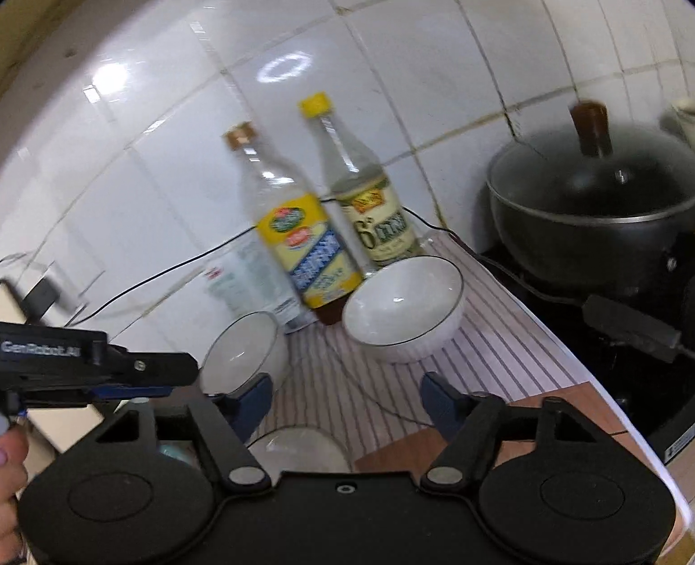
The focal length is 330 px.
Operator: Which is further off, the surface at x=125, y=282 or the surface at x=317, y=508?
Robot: The surface at x=125, y=282 is the farther one.
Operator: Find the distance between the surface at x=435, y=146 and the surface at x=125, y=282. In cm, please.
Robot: Best guess: 48.3 cm.
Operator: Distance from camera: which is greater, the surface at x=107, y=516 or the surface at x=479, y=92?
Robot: Probably the surface at x=479, y=92.
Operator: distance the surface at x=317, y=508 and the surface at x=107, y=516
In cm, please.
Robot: The distance is about 3.7 cm.
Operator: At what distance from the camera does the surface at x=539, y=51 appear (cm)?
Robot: I'd estimate 34.7 cm.
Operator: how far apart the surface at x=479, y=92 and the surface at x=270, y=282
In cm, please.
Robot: They're about 38.2 cm apart.
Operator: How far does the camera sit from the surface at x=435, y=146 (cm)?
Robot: It's roughly 40.9 cm from the lens.
